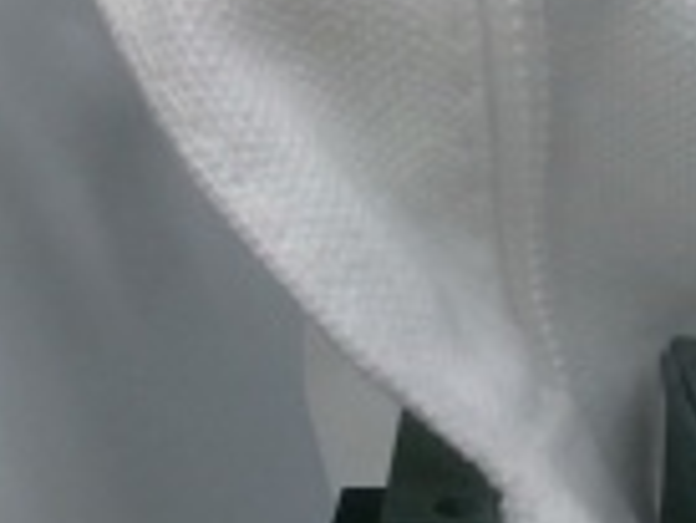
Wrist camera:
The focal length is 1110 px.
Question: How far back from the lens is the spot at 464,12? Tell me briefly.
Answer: It's about 3.2 in away.

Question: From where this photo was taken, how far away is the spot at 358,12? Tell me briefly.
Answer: Somewhere near 3.2 in.

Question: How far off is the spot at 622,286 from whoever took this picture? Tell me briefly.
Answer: The camera is 3.8 in from the spot at 622,286.

